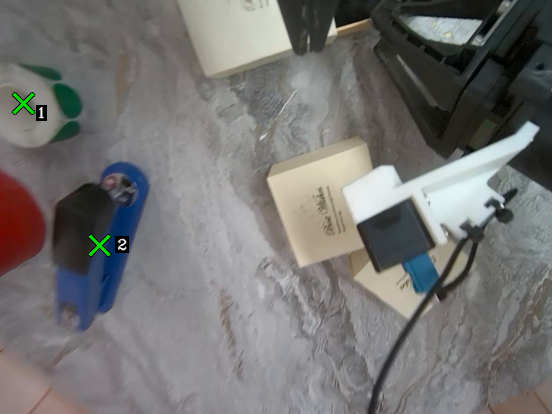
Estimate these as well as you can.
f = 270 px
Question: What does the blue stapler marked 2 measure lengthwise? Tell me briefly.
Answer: Best guess, 15.2 cm.

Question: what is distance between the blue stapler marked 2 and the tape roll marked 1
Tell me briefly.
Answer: 11.0 cm

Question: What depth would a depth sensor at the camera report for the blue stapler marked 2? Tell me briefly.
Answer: Looks like 20.9 cm.

